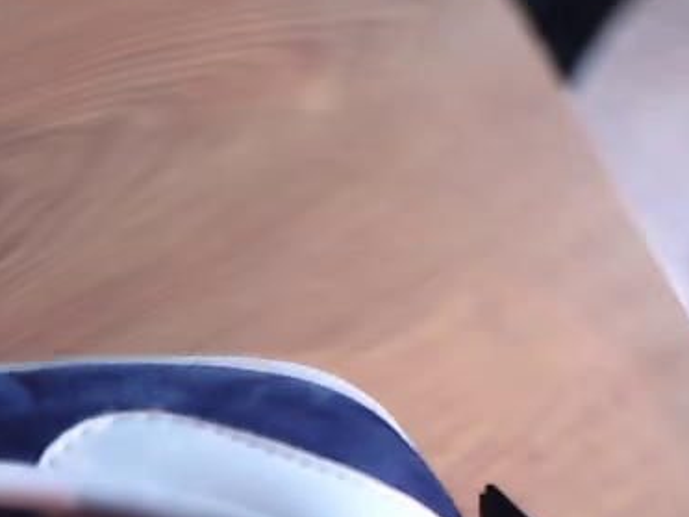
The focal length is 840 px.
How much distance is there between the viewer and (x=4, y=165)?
34.0 centimetres

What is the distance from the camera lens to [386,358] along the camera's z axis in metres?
0.345

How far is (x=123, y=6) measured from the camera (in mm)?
355

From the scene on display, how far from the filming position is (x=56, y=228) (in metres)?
0.339

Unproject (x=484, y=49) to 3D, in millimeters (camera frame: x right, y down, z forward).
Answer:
(60, -90, 369)

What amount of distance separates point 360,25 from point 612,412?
0.196 meters

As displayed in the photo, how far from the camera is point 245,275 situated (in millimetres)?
344

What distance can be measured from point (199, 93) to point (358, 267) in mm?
94

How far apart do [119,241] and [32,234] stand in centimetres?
3.1

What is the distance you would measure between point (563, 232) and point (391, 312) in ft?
0.275

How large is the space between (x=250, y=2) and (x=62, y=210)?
0.371 ft

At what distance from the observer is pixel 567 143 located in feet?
1.203

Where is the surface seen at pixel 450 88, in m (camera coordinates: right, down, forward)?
(0.046, -0.073, 0.365)

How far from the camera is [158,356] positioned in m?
0.334

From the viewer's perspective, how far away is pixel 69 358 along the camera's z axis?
332mm

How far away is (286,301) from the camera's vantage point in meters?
0.344

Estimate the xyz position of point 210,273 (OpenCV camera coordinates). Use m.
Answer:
(-0.053, 0.006, 0.342)
